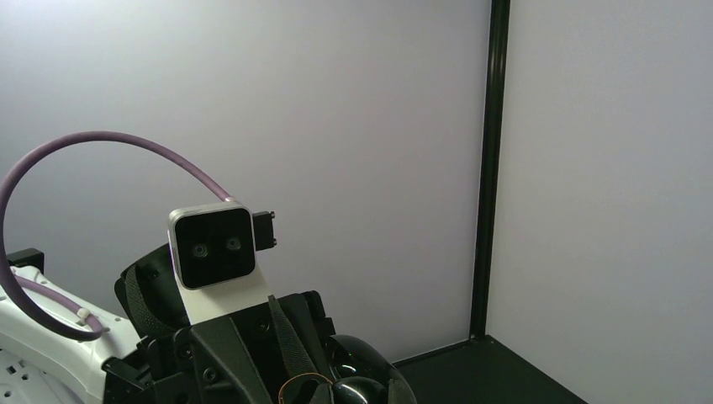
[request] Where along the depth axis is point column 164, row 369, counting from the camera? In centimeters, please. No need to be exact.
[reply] 19 cm
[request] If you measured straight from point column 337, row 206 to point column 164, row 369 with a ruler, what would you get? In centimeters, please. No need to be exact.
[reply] 56 cm
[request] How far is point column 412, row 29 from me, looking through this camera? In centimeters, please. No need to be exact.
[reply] 74 cm
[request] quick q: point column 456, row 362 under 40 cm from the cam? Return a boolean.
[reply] false
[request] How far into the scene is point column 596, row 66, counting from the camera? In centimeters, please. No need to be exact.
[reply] 62 cm
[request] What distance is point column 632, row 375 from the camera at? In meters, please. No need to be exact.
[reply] 0.61 m
